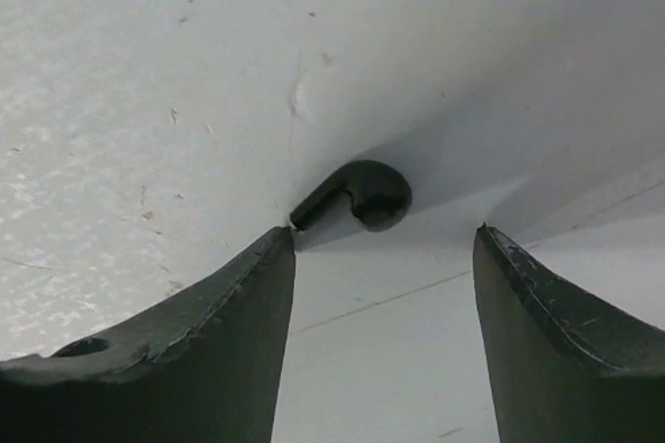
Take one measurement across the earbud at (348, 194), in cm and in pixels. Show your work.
Real span ≈ 2.5 cm
Edge pixels: (310, 194), (412, 196)
Span in the image = √((412 - 310)² + (196 - 194)²) = 102 px
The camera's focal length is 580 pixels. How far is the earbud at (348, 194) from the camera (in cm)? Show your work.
Depth = focal length · real span / span in the image = 580 · 2.5 / 102 = 14.2 cm
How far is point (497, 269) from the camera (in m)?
0.114
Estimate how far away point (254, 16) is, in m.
0.118
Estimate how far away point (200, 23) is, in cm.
11.9
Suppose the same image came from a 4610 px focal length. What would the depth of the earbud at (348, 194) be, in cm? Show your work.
Depth = focal length · real span / span in the image = 4610 · 2.5 / 102 = 113.0 cm
